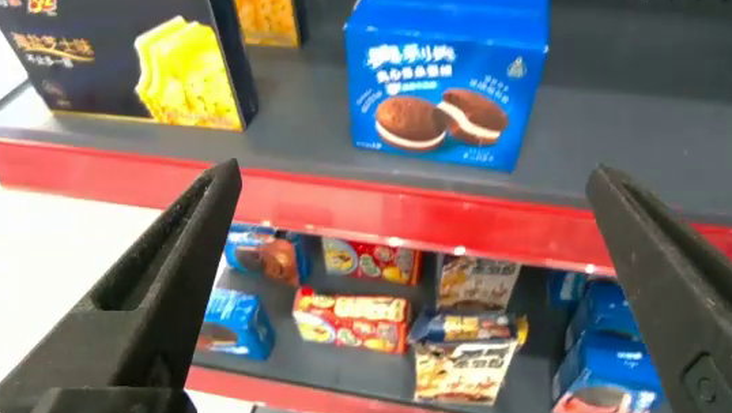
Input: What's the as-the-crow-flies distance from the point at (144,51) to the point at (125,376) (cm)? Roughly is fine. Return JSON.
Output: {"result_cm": 27}
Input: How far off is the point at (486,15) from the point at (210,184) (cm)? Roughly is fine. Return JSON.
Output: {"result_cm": 20}
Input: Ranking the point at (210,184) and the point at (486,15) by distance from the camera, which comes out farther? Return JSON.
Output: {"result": "point at (486,15)"}
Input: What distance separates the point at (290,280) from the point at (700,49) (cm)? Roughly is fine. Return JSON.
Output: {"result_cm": 57}
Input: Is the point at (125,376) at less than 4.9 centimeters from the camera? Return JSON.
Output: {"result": false}
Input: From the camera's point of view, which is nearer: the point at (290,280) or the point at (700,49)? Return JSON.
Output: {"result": "point at (700,49)"}
